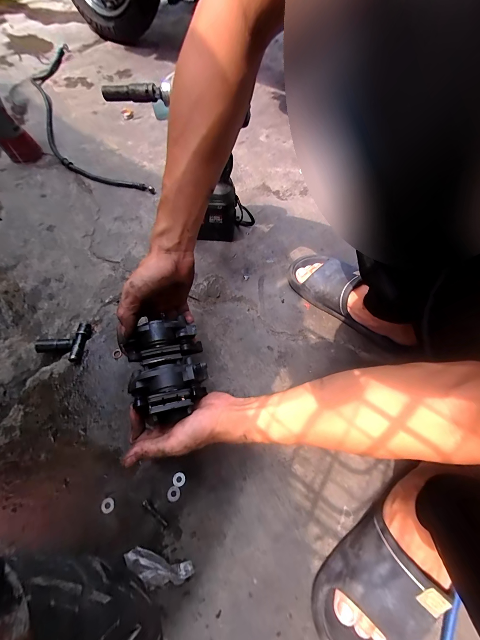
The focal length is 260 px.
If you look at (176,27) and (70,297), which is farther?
(176,27)

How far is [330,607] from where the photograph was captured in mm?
324

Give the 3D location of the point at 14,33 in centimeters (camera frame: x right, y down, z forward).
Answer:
(-75.5, -95.8, 87.9)

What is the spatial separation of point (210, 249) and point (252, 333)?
22.6cm

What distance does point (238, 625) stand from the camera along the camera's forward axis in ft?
1.079

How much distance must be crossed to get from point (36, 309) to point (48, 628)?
20.62 inches

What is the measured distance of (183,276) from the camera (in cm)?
36.1

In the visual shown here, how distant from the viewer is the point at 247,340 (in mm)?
501

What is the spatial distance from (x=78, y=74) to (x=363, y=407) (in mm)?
1236

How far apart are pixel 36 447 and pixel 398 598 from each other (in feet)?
1.705

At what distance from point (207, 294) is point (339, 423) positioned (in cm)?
36.7

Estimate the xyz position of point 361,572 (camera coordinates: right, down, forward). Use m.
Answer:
(0.147, 0.307, 0.319)

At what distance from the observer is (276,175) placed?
70.8 cm

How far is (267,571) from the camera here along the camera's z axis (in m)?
0.355

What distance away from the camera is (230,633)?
32.6cm

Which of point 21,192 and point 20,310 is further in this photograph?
point 21,192

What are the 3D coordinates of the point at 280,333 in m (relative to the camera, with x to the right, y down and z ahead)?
(0.080, 0.026, 0.511)

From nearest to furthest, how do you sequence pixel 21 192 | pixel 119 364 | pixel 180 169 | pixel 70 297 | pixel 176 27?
1. pixel 180 169
2. pixel 119 364
3. pixel 70 297
4. pixel 21 192
5. pixel 176 27

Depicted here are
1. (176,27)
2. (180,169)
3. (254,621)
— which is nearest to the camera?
(180,169)

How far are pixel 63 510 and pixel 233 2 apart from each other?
0.610 metres

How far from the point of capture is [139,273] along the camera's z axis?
0.321 metres

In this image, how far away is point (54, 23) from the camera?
0.887m

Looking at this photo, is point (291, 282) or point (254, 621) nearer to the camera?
point (254, 621)
